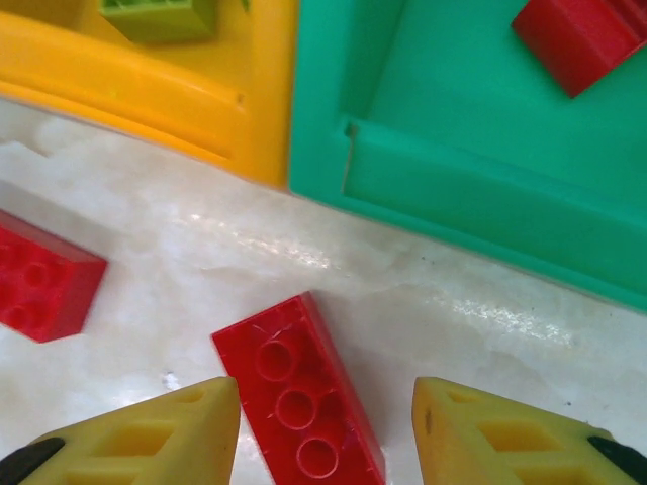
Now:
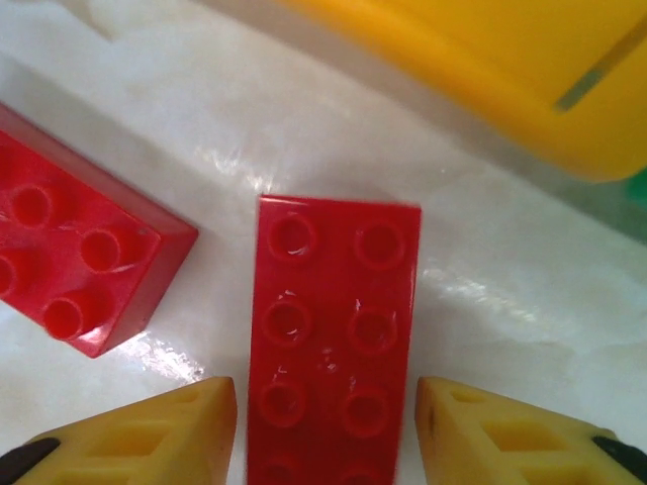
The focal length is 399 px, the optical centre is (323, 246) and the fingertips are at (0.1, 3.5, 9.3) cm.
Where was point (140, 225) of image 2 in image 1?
[58, 258]
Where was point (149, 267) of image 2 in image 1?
[69, 283]
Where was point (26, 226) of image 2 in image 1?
out of view
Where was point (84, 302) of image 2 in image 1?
[31, 307]
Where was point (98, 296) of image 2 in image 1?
[39, 303]
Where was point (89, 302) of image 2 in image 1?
[34, 307]
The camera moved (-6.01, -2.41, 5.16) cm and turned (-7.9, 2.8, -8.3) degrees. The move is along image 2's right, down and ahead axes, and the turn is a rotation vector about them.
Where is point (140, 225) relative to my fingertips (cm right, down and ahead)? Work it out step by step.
Match in image 1: (58, 258)
Lens distortion: small
Corrected for the turn = (58, 258) rotated by (7.9, -2.8, 8.3) degrees = (31, 161)
Disparity in x = 31 - 140 = -109 px
Pixels from centre = 31 - 323 = -292 px
Depth = (focal length * move right - pixels from centre * move ahead) / disparity = (399 * (-6.01) - (-292) * 5.16) / (-109) = (-2397.99 - (-1506.72)) / (-109) = -891.27 / (-109) = 8.2 cm
Right of the camera = (x - centre x) * depth / focal length = (140 - 323) * 8.2 / 399 = -3.8 cm
Down from the camera = (y - centre y) * depth / focal length = (225 - 246) * 8.2 / 399 = -0.4 cm
From the fingertips = (right, down, depth) - fingertips = (-3.8, -0.4, 8.2) - (0.1, 3.5, 9.3) = (-3.9, -3.9, -1.1) cm
Would closing now pinch that exact spot? no
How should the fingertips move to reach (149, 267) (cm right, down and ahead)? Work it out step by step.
Match in image 1: (69, 283)
Lens distortion: small
Corrected for the turn = (69, 283) rotated by (7.9, -2.8, 8.3) degrees = (41, 189)
Disparity in x = 41 - 149 = -108 px
Pixels from centre = 41 - 323 = -282 px
Depth = (focal length * move right - pixels from centre * move ahead) / disparity = (399 * (-6.01) - (-282) * 5.16) / (-108) = (-2397.99 - (-1455.12)) / (-108) = -942.87 / (-108) = 8.7 cm
Right of the camera = (x - centre x) * depth / focal length = (149 - 323) * 8.7 / 399 = -3.8 cm
Down from the camera = (y - centre y) * depth / focal length = (267 - 246) * 8.7 / 399 = 0.5 cm
From the fingertips = (right, down, depth) - fingertips = (-3.8, 0.5, 8.7) - (0.1, 3.5, 9.3) = (-3.9, -3.0, -0.6) cm
Would closing now pinch that exact spot? no
